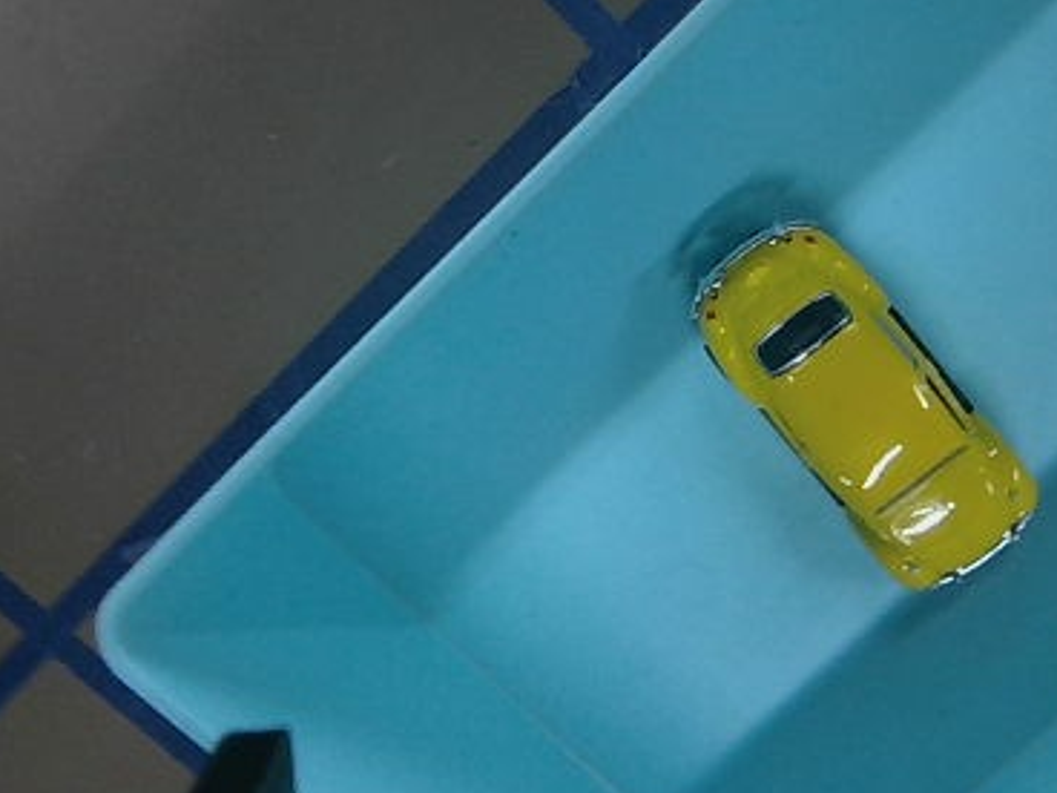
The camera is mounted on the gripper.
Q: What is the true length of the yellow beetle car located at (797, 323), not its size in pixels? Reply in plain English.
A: The actual length of the yellow beetle car located at (797, 323) is close to 102 mm.
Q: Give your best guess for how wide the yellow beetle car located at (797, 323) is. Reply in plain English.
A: Width-wise, the yellow beetle car located at (797, 323) comes in at 40 mm.
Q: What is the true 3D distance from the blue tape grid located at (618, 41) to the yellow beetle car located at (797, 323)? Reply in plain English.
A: The estimated distance from the yellow beetle car located at (797, 323) to the blue tape grid located at (618, 41) is 89 mm.
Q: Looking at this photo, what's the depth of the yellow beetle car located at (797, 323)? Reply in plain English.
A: In this image, the depth of the yellow beetle car located at (797, 323) is roughly 329 mm.
